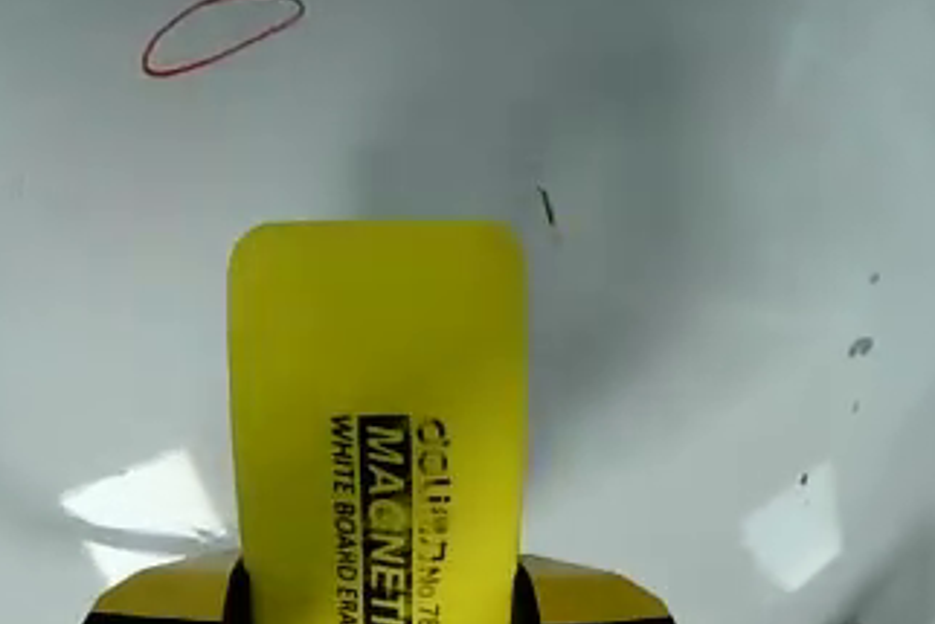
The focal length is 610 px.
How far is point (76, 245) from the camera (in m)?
0.169
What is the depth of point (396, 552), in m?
0.089
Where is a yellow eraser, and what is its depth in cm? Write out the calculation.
Location: (376, 329)
Opposite edges: (239, 500), (518, 500)
Size in the image = 518 - 239 = 279 px
True size ≈ 4.4 cm
Depth = focal length · true size / size in the image = 610 · 4.4 / 279 = 9.6 cm
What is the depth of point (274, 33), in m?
0.171
